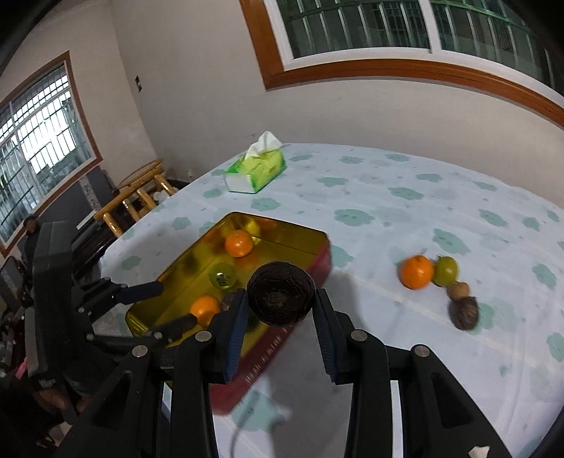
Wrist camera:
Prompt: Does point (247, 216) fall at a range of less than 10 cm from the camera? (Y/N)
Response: N

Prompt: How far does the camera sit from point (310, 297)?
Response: approx. 11.4 cm

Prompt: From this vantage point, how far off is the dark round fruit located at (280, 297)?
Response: approx. 11.6 cm

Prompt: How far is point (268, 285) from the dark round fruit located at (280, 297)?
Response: approx. 0.9 cm

